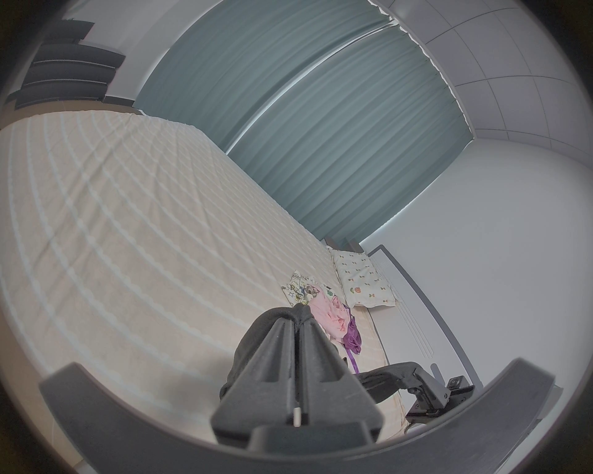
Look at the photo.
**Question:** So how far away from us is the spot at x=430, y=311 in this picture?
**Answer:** 31.4in

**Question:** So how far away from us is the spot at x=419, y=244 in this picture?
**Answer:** 47.8in

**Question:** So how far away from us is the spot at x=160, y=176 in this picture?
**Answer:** 17.3in

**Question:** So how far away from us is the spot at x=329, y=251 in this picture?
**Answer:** 59.6in

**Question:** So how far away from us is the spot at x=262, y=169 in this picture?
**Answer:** 60.6in

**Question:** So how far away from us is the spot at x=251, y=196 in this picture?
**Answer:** 39.0in

